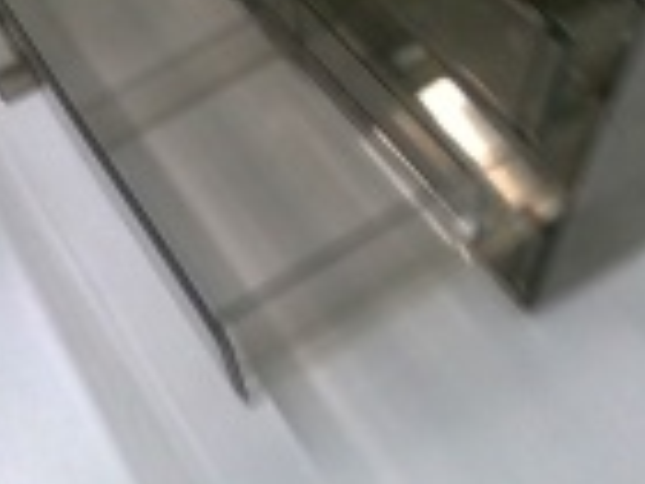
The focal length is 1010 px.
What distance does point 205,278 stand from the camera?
0.878 feet

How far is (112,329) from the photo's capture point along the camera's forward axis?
25.8cm

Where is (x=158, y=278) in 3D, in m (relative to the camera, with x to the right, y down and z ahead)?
(-0.044, 0.010, 0.267)

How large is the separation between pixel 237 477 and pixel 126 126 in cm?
11.5

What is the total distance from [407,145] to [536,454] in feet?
0.27

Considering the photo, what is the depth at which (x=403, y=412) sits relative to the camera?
24.8cm

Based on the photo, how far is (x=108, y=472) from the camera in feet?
0.78

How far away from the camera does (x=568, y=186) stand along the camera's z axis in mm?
226

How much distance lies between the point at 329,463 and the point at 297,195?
0.256 feet

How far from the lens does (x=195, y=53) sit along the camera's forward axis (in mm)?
314

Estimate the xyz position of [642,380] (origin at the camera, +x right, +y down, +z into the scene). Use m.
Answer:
(0.073, 0.032, 0.255)

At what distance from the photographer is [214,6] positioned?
32.6 centimetres

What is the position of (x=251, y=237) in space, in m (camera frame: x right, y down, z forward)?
(-0.020, -0.001, 0.275)

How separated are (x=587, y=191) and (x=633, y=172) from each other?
14 millimetres

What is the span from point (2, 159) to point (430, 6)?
0.461 ft

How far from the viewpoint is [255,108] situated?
0.30 meters

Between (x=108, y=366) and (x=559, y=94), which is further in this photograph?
(x=108, y=366)

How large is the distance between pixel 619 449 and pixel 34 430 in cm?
13.6

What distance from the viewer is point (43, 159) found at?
29.0 cm
